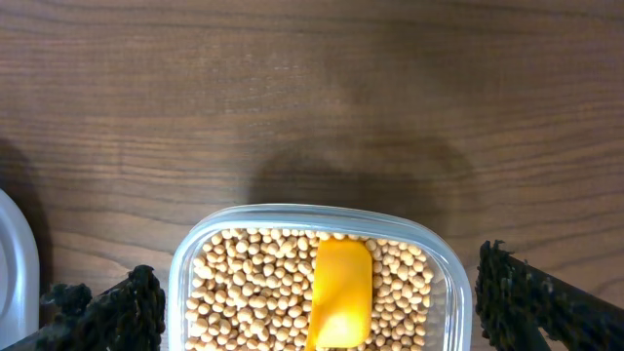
Q: How far back from the lens is the point at <506, 45>? In centimetres, please.
A: The camera is 21.1 centimeters from the point at <506, 45>.
Q: How far back from the lens is the point at <17, 134>? In centimetres, please.
A: The point at <17, 134> sits about 25.6 centimeters away.
Q: distance from camera to the point at <376, 17>? In centimetres, please.
A: It's about 21.8 centimeters away.
Q: dist the point at <452, 273> to the point at <146, 57>? In centimetres, please.
A: It comes to 25.3 centimeters.
Q: how far is the point at <376, 17> from the point at <135, 183> in real life
In centimetres, please.
A: My estimate is 22.0 centimeters.
Q: Out of the point at <452, 273> and the point at <146, 57>, which one is the farther away?
A: The point at <146, 57> lies farther out.
Q: What depth would a depth sensor at the camera report for the point at <135, 183>? In centimetres, please.
A: Its depth is about 24.8 centimeters.
Q: Give an estimate of the distance between the point at <66, 60> and the point at <506, 45>. In centimetres, please.
A: Close to 32.6 centimeters.
